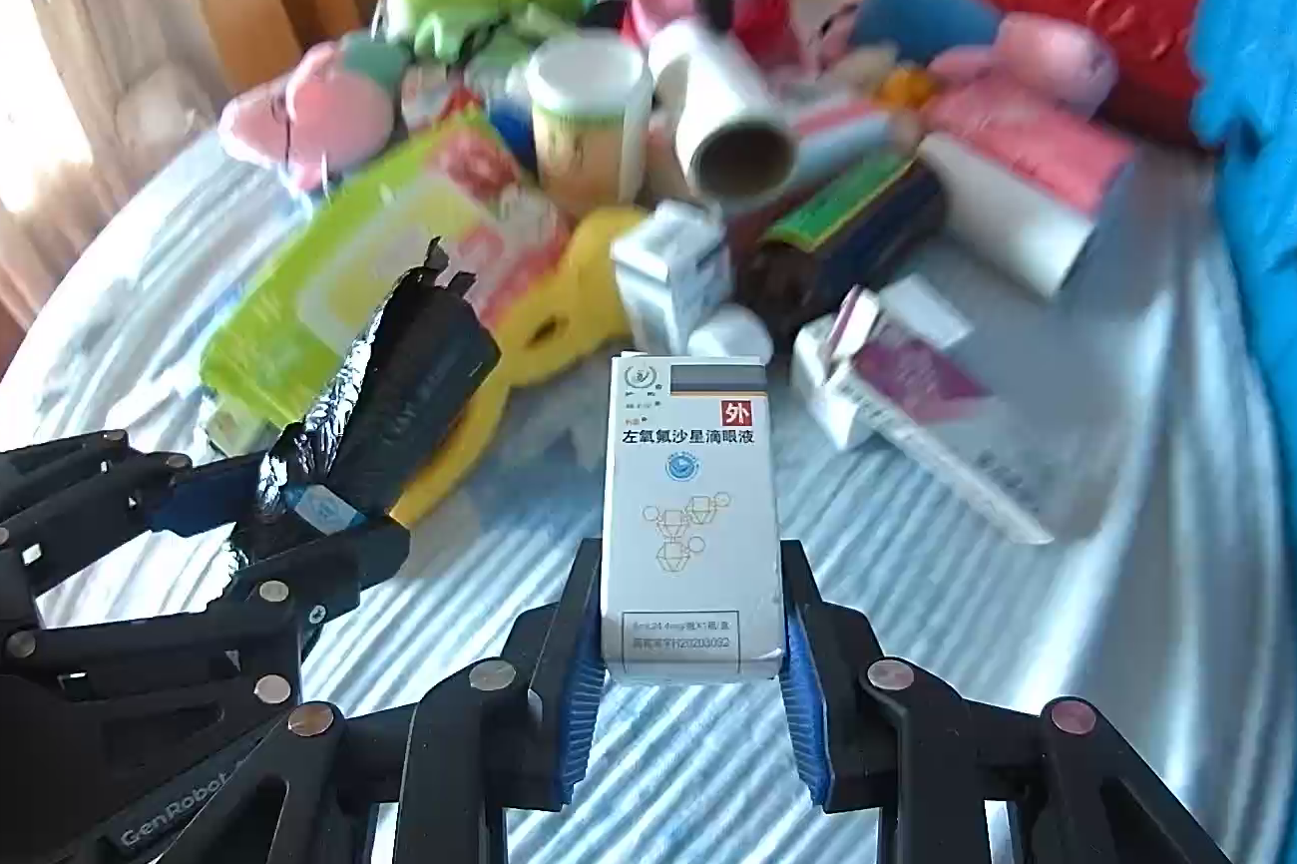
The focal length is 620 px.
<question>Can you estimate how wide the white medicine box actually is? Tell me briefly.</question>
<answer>To fit around the white medicine box, the fingers should spread 1.2 in.</answer>
